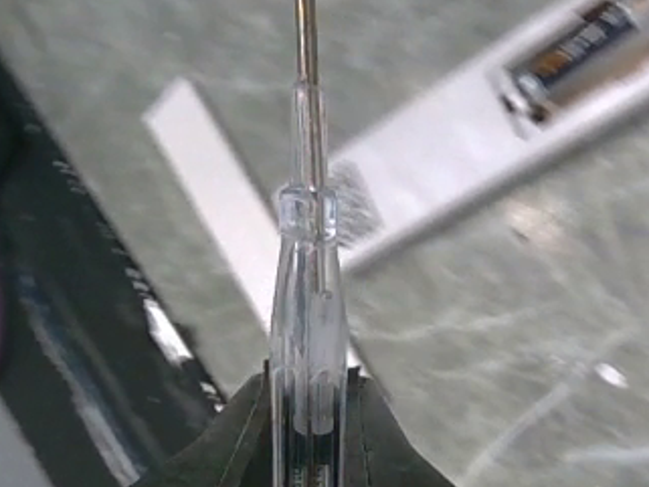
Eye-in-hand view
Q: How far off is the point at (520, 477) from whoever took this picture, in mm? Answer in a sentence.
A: The point at (520, 477) is at a depth of 262 millimetres.
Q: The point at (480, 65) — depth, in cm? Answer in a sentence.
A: Looking through the camera, the point at (480, 65) is about 23.9 centimetres away.
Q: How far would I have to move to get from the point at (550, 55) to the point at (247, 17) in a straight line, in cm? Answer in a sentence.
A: The vector from the point at (550, 55) to the point at (247, 17) has a length of 12.8 centimetres.
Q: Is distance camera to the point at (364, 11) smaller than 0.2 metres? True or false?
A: false
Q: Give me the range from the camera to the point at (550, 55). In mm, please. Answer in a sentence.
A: The distance from the camera to the point at (550, 55) is 228 millimetres.
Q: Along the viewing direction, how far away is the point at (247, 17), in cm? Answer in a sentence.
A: The distance between the lens and the point at (247, 17) is 30.9 centimetres.
